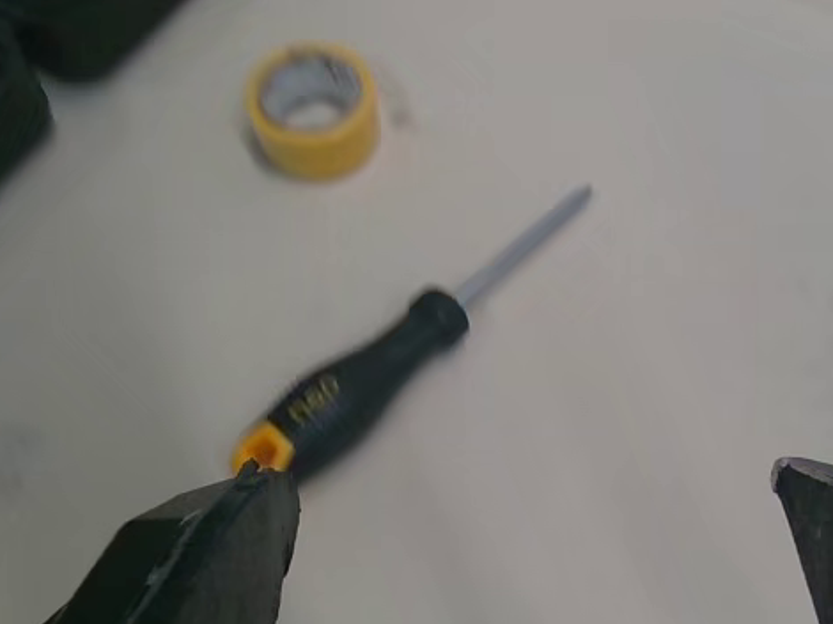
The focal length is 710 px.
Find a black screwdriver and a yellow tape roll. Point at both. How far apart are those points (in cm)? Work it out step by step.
Black screwdriver: pixel (335, 406), depth ~ 19.2 cm
Yellow tape roll: pixel (303, 80), depth ~ 24.3 cm
Offset in the image plane ~ 11.6 cm
Depth offset = 24.3 - 19.2 = 5.1 cm
Distance = sqrt(offset in the image plane**2 + depth offset**2) = sqrt(11.6**2 + 5.1**2) = 12.7 cm
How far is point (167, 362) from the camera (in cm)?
21.1
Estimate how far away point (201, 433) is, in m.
0.20
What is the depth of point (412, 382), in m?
0.21
